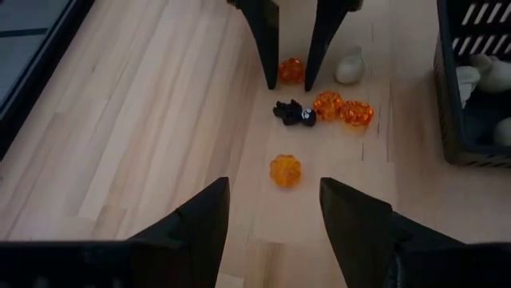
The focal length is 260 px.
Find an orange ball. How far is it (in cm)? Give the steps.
Location: (284, 165)
Endpoints: (285, 155), (285, 187)
Apparent size = 187 - 155 = 32 px
Real size ~ 2.3 cm
Depth = focal length * real size / apparent size = 260 * 2.3 / 32 = 18.7 cm
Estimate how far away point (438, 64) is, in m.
0.178
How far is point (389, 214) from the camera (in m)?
0.073
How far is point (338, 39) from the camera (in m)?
0.237
